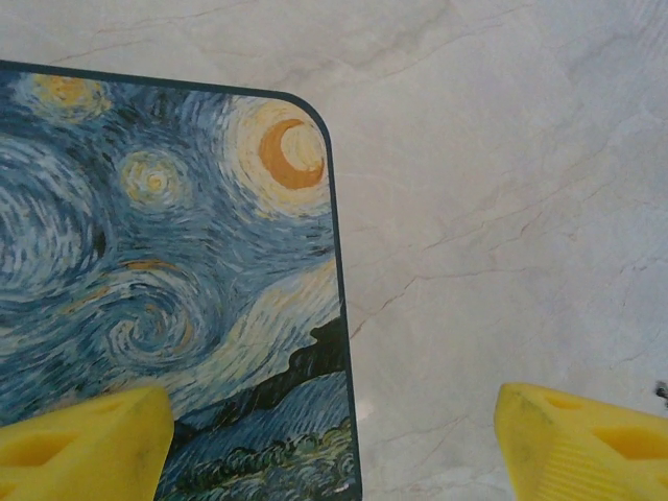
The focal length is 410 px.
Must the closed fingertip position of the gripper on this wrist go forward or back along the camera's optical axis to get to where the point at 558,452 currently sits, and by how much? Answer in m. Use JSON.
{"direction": "back", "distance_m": 0.023}

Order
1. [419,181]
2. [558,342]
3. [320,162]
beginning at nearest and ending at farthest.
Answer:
[320,162] → [419,181] → [558,342]

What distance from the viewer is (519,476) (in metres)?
0.08

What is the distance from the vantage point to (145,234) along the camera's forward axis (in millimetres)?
95

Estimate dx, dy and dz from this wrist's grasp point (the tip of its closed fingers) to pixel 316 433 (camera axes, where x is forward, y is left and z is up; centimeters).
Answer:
(1.9, 0.4, -1.5)

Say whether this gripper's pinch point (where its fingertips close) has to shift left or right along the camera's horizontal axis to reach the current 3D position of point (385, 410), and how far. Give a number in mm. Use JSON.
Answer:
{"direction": "right", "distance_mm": 29}

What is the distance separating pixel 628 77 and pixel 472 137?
201 millimetres

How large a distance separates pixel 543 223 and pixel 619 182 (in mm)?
105

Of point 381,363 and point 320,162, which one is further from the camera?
point 381,363

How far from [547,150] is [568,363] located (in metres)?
0.15

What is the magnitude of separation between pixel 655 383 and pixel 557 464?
0.35 metres

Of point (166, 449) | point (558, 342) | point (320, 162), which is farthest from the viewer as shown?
point (558, 342)

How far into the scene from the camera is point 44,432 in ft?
0.23

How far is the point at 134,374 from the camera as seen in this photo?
93 millimetres

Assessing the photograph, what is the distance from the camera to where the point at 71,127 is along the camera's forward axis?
9.0 centimetres

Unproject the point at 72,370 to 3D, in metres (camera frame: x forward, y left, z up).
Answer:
(0.087, 0.055, -0.025)

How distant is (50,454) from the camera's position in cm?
7.1

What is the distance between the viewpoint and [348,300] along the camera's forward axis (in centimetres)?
20.4

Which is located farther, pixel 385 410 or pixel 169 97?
pixel 385 410

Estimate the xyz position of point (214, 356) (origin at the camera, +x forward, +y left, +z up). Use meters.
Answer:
(0.101, 0.028, -0.026)

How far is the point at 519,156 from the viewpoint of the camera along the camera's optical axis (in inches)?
10.63

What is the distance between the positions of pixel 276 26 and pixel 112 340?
0.553ft

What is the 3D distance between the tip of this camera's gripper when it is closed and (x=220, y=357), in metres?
0.03

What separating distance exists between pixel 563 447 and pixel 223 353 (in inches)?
2.92

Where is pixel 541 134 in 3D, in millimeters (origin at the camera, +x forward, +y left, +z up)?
(283, -148, 82)

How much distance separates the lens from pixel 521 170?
0.27 m

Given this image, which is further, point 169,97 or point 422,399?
point 422,399
